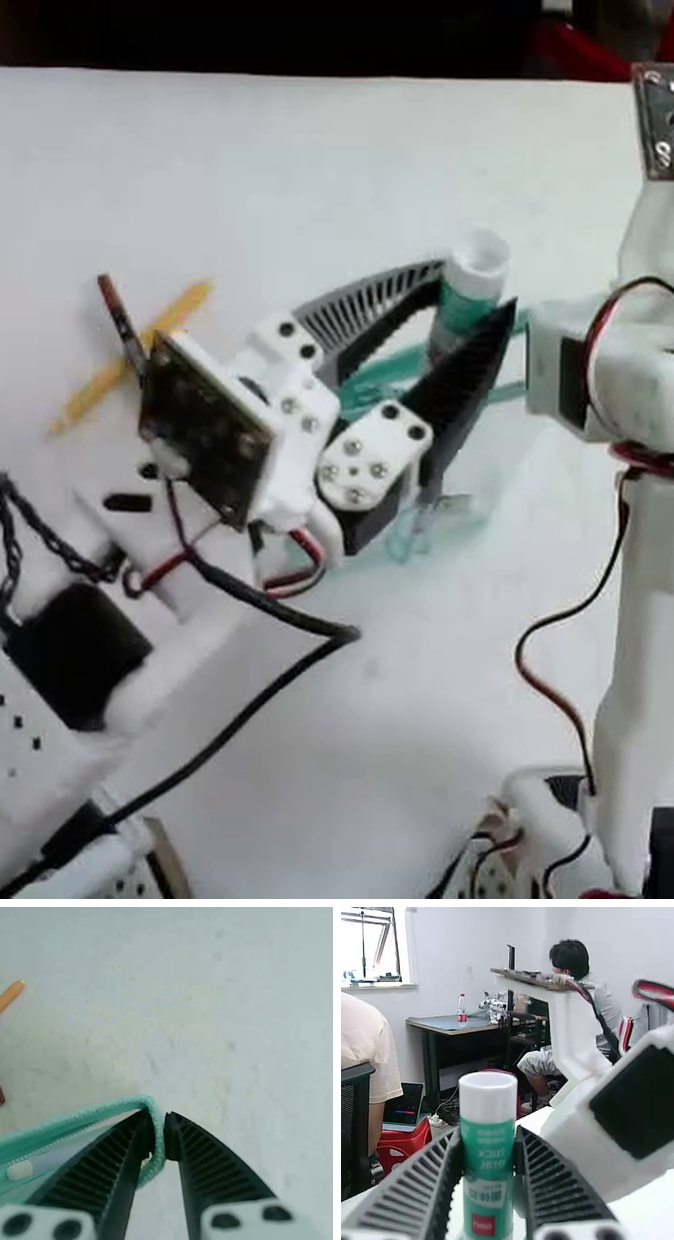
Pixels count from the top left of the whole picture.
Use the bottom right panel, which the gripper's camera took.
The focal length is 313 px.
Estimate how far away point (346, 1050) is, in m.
0.615
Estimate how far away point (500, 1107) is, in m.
0.105
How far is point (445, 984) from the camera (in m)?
2.392
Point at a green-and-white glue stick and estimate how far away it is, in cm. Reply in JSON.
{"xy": [488, 1157], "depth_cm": 10.9}
